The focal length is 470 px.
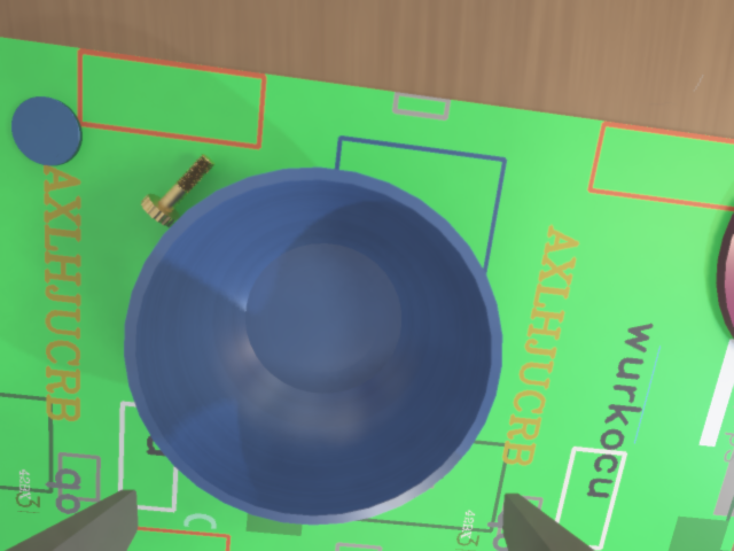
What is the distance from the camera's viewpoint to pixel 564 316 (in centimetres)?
16.5

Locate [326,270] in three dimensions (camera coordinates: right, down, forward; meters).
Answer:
(-0.013, -0.002, 0.155)

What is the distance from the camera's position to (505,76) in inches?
5.89

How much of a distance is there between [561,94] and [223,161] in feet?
0.363

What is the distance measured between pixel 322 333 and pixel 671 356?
4.92 inches

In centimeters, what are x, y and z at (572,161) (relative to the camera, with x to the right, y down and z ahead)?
(6.7, -3.7, 15.4)

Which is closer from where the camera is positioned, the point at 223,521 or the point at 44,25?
the point at 44,25

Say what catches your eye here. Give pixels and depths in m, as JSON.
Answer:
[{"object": "bolt", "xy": [177, 193], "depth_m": 0.144}, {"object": "coin", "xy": [46, 131], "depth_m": 0.146}, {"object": "bowl", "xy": [313, 346], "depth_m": 0.160}]

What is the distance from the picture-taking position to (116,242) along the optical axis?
0.155 metres

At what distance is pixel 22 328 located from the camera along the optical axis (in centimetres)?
16.0

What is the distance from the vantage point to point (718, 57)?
15.0cm

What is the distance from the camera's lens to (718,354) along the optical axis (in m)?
0.170

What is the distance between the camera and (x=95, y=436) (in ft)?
0.555

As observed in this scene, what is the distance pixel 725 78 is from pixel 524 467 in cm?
14.9

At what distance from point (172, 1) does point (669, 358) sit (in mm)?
203

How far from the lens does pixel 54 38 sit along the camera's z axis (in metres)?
0.144

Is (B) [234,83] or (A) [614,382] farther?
(A) [614,382]
